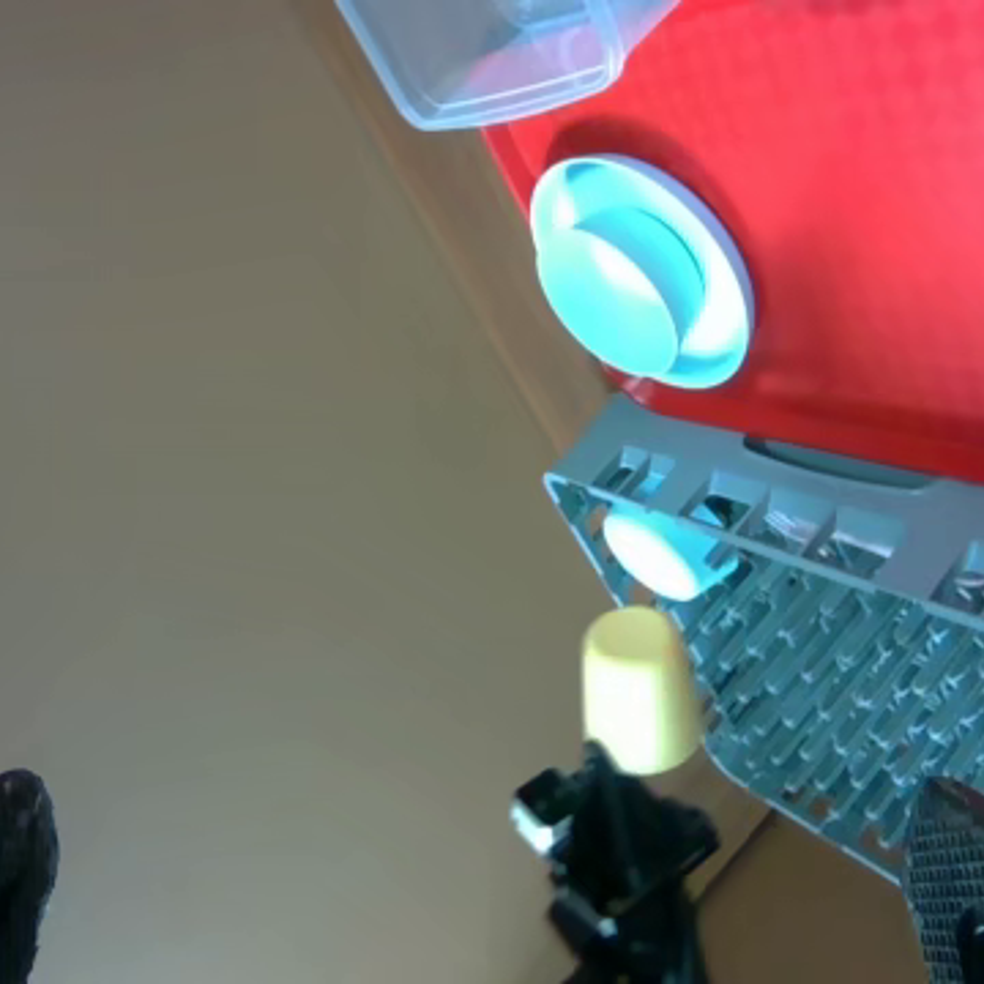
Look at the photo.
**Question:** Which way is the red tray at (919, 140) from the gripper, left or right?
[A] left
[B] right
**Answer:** B

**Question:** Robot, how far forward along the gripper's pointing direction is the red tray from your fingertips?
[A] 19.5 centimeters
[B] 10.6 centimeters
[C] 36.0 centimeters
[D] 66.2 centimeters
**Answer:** C

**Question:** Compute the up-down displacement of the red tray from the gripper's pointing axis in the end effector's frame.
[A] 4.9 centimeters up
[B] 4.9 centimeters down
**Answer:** A

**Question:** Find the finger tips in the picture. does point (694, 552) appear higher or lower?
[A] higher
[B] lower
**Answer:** A

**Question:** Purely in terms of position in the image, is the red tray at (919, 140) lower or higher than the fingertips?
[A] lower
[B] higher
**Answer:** B

